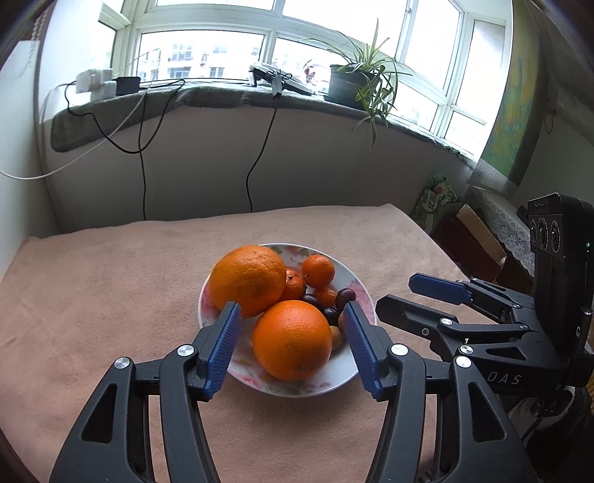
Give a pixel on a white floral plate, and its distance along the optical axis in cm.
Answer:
[349,367], 17.6 cm

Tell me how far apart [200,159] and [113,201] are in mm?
210

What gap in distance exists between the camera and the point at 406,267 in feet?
1.122

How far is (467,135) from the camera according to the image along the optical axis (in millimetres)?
1358

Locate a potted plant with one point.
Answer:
(356, 84)

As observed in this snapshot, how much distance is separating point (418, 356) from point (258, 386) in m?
0.126

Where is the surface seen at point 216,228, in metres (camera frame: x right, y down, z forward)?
(-0.113, -0.027, 0.324)

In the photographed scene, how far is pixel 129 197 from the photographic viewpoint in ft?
1.223

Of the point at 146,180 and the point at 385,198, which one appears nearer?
the point at 146,180

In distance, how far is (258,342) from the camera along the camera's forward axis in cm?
15.8

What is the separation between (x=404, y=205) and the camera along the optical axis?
78.3 cm

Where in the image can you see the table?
(92, 297)

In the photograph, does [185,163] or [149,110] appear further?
[185,163]

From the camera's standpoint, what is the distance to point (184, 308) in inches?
8.51

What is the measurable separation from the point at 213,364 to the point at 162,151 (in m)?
0.420

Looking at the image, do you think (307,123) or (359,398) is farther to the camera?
(307,123)

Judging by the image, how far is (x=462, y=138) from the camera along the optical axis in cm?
141.8

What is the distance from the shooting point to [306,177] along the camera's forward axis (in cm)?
52.8

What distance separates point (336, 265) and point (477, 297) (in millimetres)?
164

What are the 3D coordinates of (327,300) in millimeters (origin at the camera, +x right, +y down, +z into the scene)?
(37, 56, 234)
